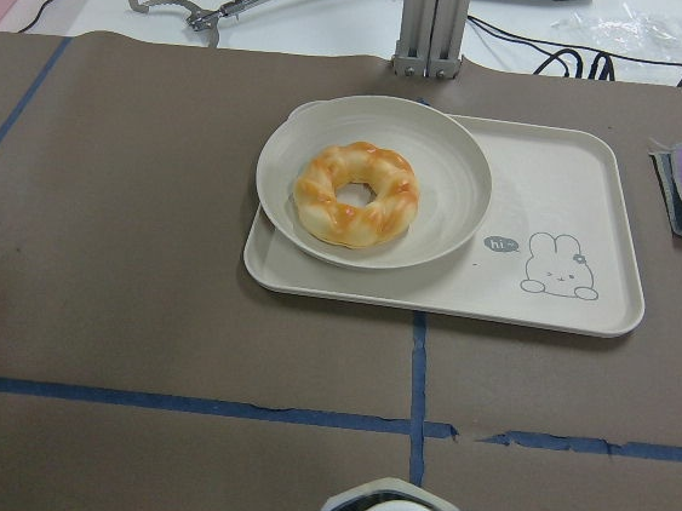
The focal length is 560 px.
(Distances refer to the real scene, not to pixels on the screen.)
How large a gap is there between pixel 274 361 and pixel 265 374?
11 mm

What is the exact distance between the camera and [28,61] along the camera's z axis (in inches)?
23.74

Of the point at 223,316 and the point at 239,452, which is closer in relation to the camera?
the point at 239,452

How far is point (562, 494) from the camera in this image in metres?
0.350

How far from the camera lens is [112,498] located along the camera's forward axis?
34.7 cm

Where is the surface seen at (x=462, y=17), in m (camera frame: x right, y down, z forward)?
(0.116, -0.229, 0.534)

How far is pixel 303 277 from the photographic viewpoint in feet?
1.436

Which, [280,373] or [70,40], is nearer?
[280,373]

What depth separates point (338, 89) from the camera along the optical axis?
0.583 meters

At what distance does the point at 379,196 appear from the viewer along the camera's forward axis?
1.502 feet

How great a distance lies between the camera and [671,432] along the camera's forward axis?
14.71 inches

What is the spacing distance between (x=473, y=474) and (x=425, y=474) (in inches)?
1.18

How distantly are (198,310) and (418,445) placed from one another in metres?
0.186

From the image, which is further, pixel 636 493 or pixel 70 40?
pixel 70 40

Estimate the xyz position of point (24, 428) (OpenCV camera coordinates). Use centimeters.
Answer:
(-20.5, 11.2, 37.2)

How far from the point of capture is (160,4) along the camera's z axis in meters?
0.858

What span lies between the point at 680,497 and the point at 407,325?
204 mm

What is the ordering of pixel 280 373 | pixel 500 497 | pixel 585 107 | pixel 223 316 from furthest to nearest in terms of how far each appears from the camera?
pixel 585 107 → pixel 223 316 → pixel 280 373 → pixel 500 497

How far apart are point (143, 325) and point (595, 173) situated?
411 mm

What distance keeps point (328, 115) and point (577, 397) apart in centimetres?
31.8

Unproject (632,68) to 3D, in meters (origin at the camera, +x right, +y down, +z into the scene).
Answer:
(0.413, -0.265, 0.780)

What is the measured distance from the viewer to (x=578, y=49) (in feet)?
2.645

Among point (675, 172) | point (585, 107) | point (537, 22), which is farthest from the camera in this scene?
point (537, 22)
